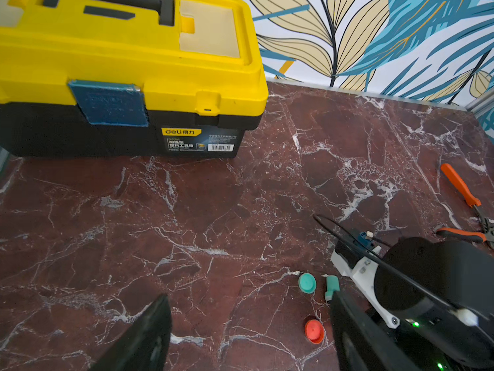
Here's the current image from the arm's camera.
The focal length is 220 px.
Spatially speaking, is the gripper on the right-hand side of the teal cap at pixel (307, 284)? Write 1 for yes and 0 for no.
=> 0
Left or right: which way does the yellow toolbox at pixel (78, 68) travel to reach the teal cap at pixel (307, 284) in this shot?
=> right
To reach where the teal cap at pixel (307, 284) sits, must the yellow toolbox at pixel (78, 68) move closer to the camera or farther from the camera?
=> farther
